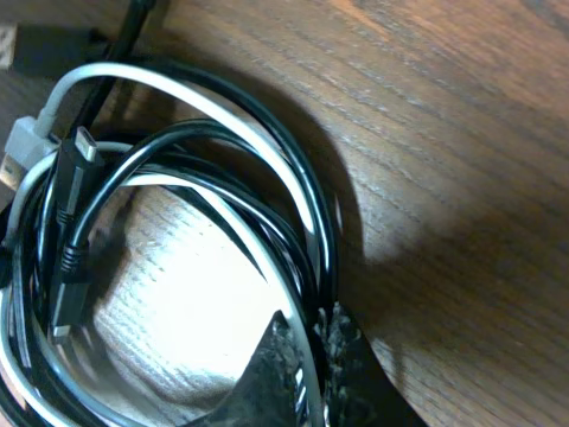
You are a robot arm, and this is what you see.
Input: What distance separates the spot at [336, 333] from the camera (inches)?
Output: 3.2
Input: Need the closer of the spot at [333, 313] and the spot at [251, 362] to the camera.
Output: spot at [251, 362]
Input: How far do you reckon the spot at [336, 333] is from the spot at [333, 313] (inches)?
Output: 0.4
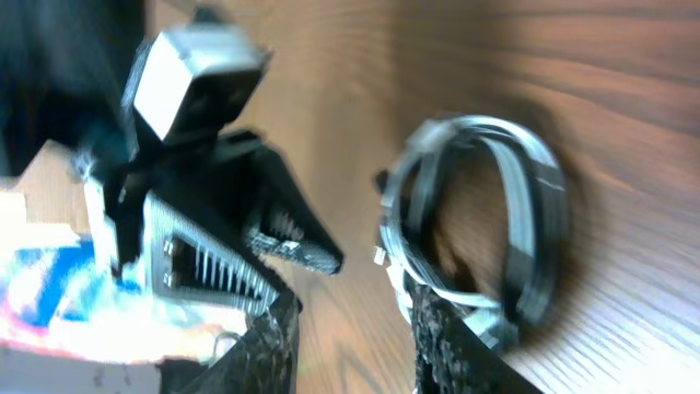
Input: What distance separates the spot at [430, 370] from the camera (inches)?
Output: 3.0
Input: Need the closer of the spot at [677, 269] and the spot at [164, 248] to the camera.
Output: spot at [677, 269]
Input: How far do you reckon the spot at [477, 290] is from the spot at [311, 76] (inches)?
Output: 14.2
